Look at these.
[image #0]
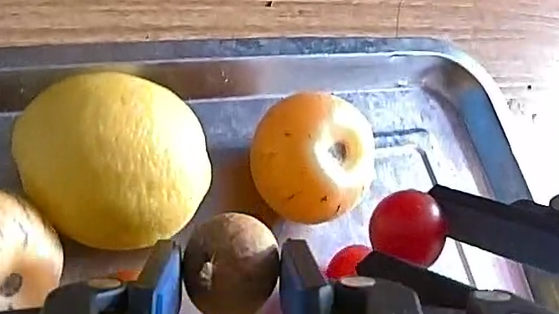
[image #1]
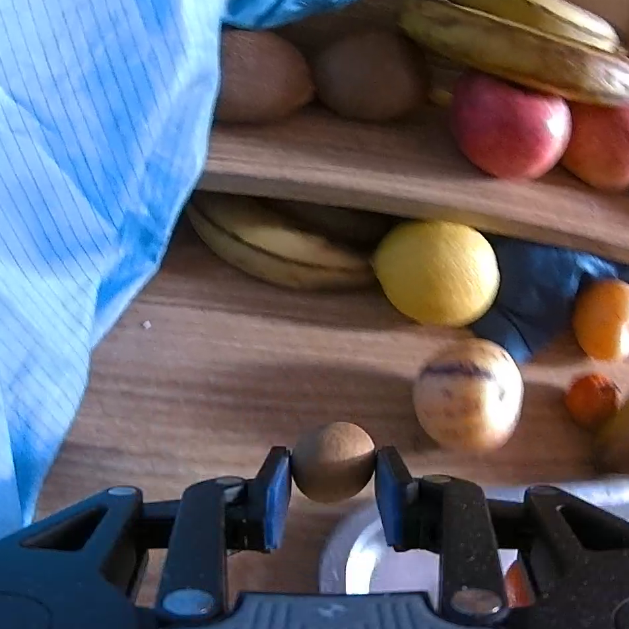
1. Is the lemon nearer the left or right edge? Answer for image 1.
right
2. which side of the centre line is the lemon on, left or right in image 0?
left
